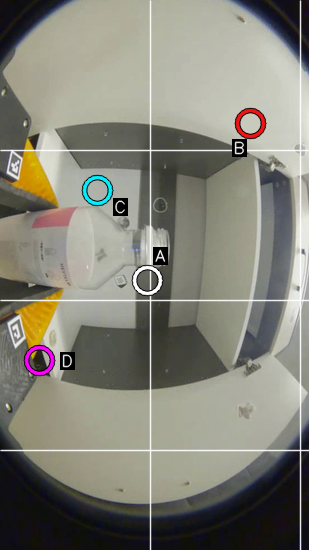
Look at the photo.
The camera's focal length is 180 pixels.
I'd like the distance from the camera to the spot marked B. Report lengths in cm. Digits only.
15.3
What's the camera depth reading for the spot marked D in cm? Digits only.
31.0
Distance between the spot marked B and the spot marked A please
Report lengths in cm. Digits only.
49.4
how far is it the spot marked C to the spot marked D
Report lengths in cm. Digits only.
49.8
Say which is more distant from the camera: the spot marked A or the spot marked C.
spot marked A
